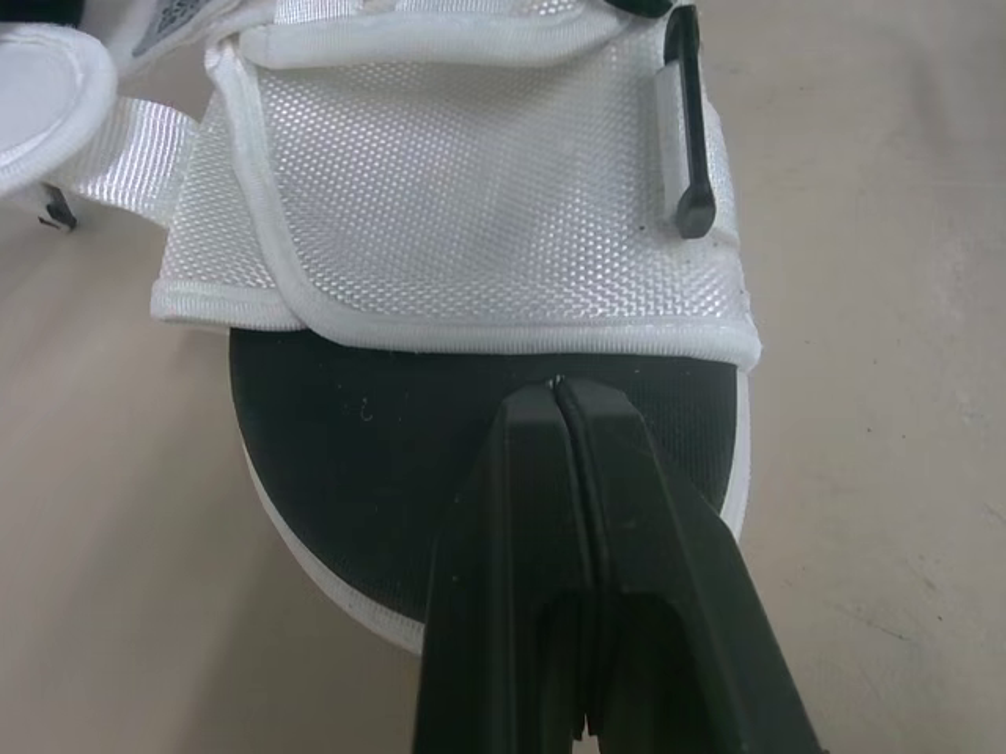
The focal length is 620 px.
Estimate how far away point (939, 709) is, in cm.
8.7
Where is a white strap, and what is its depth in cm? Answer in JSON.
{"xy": [131, 168], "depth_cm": 12.3}
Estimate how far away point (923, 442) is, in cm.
10.7
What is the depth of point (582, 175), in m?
0.11
